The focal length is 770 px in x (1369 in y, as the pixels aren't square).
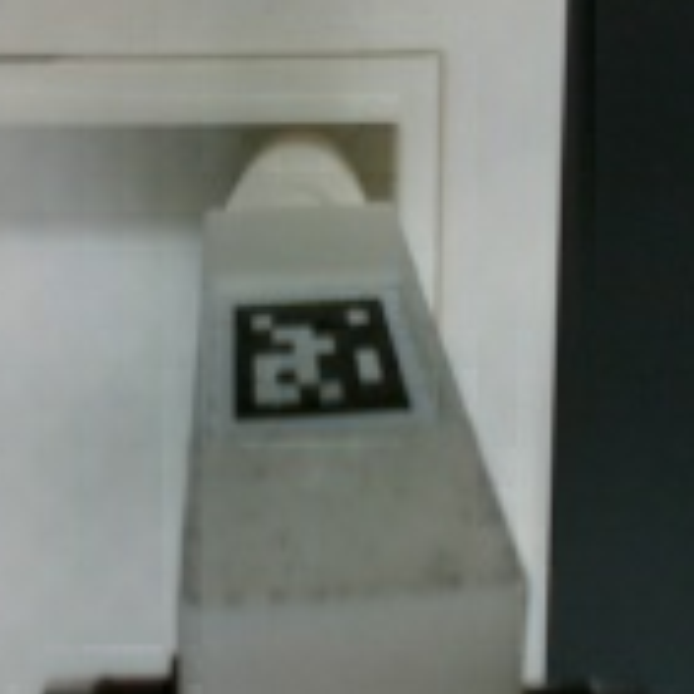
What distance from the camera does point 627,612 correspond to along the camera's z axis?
179 millimetres

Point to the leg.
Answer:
[332,519]

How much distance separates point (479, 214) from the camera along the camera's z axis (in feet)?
0.454

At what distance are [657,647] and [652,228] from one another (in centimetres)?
5.3

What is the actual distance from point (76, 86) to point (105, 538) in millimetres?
63

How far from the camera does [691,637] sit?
0.593 feet

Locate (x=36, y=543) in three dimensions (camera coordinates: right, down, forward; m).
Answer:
(-0.069, 0.025, 0.170)

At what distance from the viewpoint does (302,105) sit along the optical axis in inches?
5.33

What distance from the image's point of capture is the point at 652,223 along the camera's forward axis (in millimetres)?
169

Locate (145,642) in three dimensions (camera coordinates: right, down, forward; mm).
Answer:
(-46, 38, 174)

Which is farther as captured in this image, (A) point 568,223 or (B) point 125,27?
(A) point 568,223

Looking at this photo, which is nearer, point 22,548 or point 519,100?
point 519,100

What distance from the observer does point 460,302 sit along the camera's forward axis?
0.140 meters

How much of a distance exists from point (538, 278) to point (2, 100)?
96 millimetres

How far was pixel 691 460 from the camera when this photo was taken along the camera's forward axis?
17.6 centimetres

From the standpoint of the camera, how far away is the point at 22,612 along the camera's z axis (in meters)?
0.172

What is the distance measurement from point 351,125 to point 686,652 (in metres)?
0.104
